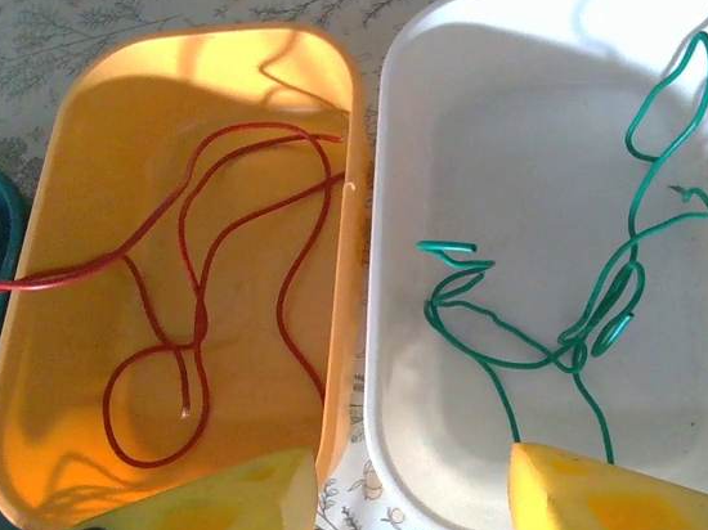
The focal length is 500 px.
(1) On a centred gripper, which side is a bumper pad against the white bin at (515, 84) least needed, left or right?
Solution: left
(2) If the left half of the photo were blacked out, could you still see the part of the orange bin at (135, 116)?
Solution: no
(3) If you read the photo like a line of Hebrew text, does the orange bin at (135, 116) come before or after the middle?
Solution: after
